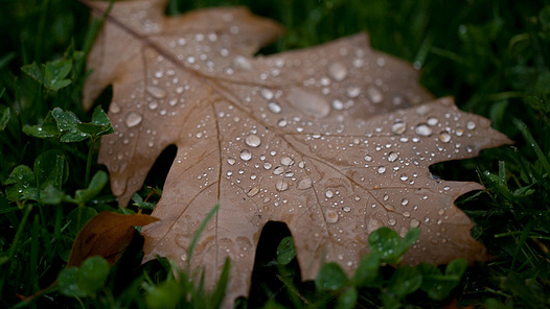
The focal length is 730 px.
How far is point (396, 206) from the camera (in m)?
0.221
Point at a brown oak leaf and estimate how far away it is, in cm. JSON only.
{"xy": [277, 140], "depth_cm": 24.1}
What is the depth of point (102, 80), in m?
0.273
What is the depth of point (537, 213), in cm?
23.2
